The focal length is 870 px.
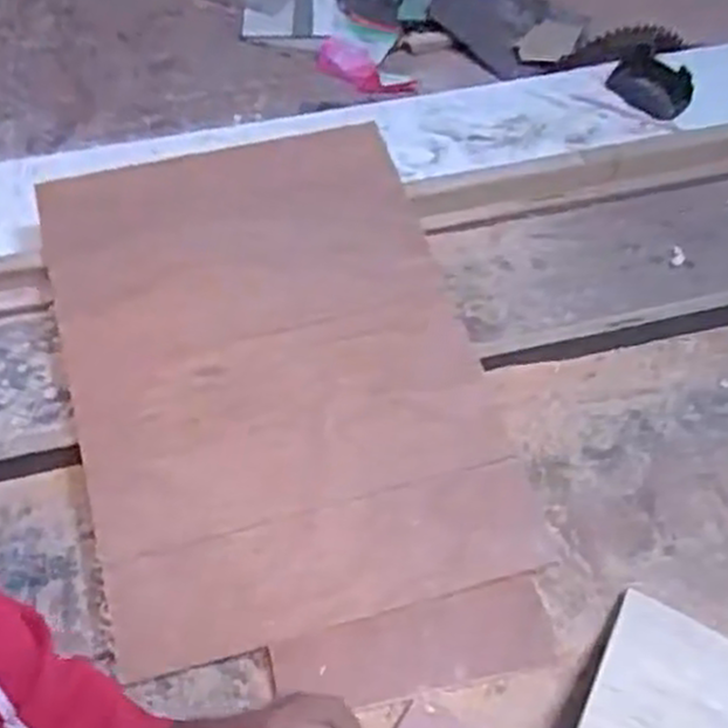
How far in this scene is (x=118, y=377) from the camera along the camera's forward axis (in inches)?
21.64

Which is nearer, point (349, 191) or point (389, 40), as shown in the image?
point (349, 191)

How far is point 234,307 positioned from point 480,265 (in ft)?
0.60

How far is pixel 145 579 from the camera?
1.571 ft

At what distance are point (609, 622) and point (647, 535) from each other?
0.06 metres

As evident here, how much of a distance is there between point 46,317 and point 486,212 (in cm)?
32.6

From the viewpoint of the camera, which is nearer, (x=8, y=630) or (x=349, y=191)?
(x=8, y=630)

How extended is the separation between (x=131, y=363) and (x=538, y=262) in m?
0.30

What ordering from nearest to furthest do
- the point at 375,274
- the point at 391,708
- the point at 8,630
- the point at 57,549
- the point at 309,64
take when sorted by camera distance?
the point at 8,630
the point at 391,708
the point at 57,549
the point at 375,274
the point at 309,64

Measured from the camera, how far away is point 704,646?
1.532ft

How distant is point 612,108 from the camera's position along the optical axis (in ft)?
2.50

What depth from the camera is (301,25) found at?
2.730 ft

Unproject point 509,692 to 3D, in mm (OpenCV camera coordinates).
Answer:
(78, 176, 460)

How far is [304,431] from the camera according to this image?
536 millimetres

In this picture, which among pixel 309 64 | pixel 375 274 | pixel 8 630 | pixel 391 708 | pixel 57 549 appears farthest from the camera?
pixel 309 64

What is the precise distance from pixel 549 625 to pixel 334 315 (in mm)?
237

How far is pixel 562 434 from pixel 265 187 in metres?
0.27

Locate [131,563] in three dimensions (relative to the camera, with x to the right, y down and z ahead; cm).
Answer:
(-13.2, 11.3, 48.4)

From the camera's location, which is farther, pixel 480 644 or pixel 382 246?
pixel 382 246

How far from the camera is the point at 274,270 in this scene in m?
0.60

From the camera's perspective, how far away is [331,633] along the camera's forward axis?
470 millimetres

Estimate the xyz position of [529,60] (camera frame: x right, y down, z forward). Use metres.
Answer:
(0.147, -0.270, 0.813)

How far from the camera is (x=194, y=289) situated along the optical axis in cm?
58.3
